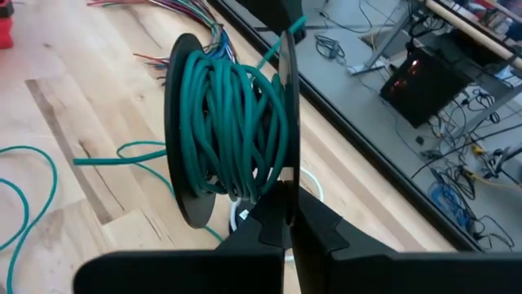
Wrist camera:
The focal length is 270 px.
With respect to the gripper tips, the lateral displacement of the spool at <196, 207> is 4 cm to the left.
